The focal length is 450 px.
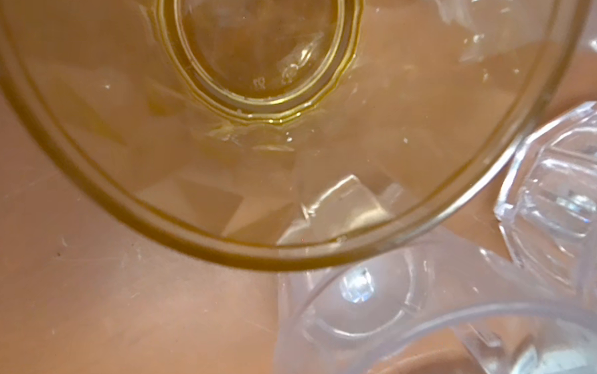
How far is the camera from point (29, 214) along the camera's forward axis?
0.151m

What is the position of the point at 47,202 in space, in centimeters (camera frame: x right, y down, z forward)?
(-8.6, 0.5, 15.1)

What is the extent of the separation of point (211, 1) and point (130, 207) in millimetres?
96

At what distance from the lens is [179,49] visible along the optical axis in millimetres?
143

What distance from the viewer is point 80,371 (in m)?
0.169

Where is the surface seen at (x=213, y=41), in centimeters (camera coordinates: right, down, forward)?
(-2.7, -4.3, 14.5)

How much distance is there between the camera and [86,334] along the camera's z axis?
0.165m

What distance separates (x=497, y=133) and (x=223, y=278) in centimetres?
11.9

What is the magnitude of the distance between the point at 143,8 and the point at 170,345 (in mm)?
113

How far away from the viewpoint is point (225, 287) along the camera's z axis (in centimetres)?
16.7

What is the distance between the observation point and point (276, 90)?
0.151 metres

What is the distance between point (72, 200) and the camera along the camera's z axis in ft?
0.499

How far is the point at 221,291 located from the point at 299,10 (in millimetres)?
96

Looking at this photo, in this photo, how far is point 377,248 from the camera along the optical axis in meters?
0.071

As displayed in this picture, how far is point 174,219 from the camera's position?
67 mm

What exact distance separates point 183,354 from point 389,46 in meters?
0.130

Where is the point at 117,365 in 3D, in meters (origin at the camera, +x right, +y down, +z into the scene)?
(-0.071, 0.066, 0.170)
